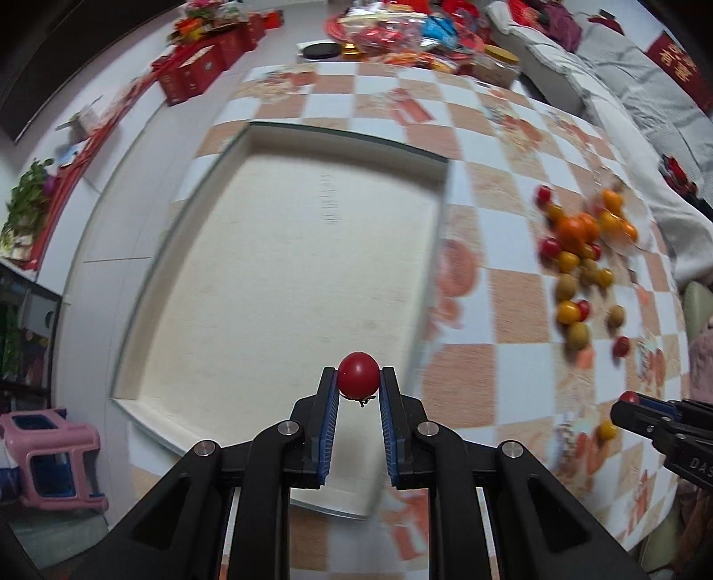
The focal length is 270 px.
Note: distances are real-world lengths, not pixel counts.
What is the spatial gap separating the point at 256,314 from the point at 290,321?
0.028 meters

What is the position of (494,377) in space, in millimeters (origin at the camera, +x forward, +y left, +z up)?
(195, -107, -58)

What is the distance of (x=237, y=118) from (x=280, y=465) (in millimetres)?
379

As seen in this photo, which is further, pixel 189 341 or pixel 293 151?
pixel 293 151

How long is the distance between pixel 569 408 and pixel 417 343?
0.541ft

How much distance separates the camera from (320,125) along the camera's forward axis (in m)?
0.274

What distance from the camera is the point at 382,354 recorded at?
0.195 metres

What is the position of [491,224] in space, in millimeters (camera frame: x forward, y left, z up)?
(237, -128, 77)

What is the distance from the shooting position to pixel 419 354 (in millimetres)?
197

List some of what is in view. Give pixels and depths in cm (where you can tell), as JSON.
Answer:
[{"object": "shallow rectangular tray", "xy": [276, 277], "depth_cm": 21.1}, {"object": "red cherry tomato", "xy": [358, 375], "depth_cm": 11.6}, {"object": "pink stool", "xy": [49, 460]}]

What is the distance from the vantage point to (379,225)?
0.227m

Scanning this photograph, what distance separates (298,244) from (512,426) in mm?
232

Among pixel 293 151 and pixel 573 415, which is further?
pixel 293 151

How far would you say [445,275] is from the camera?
0.716 feet

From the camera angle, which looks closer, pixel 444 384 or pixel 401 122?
pixel 444 384

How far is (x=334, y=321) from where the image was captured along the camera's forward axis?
0.659 feet

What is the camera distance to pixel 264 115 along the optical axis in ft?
0.905

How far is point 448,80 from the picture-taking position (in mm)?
326
